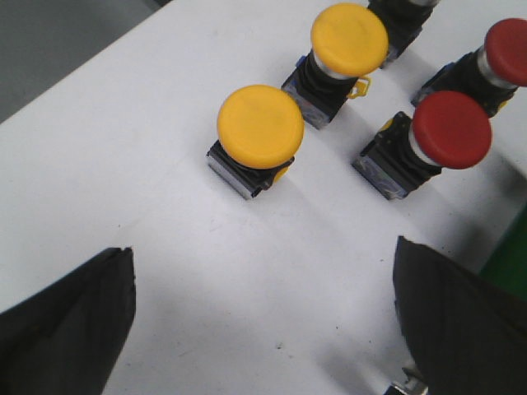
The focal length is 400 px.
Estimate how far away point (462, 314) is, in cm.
8.3
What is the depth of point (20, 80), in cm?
94.7
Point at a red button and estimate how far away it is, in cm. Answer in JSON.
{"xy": [453, 132], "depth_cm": 18.5}
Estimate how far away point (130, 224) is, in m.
0.225
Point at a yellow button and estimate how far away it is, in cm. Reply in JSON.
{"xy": [260, 123], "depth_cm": 17.1}
